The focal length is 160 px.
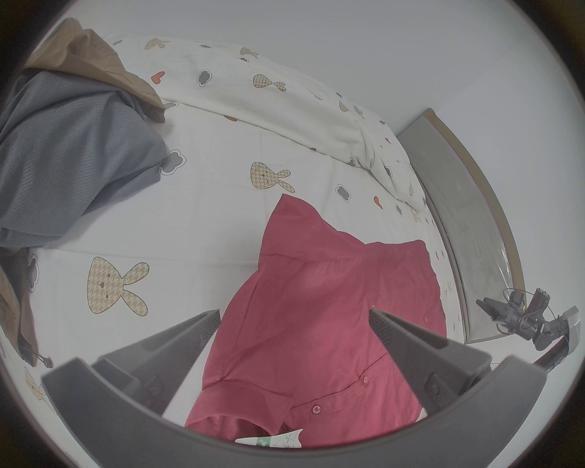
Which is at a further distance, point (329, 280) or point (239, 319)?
point (329, 280)

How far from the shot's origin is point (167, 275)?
137mm

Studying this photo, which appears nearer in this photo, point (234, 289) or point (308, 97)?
point (234, 289)

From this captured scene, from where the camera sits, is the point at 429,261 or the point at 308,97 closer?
the point at 308,97

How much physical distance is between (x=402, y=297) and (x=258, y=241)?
33.3 centimetres

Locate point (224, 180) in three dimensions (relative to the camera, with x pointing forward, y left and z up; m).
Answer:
(0.216, 0.101, 0.080)

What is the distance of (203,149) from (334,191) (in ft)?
0.870

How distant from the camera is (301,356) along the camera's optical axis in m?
0.161

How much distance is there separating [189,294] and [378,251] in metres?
0.285

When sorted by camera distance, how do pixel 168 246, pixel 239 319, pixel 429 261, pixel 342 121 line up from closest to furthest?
pixel 239 319 < pixel 168 246 < pixel 342 121 < pixel 429 261

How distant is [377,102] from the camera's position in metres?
0.691

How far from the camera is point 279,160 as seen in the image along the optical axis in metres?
0.291

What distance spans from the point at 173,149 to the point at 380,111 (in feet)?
3.661

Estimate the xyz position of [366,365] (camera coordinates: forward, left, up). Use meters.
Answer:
(0.190, -0.116, -0.205)

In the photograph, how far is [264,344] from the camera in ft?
0.464

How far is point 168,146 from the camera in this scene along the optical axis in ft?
0.621

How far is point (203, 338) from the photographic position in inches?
2.79

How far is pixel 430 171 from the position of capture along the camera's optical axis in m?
0.801

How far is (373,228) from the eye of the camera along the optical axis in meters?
0.349

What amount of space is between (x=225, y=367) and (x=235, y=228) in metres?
0.157

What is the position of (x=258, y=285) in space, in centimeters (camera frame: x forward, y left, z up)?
(12.5, 2.8, -4.2)

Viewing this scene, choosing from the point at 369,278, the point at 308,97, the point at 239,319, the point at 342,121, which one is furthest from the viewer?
the point at 342,121

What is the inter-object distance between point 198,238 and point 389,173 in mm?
546
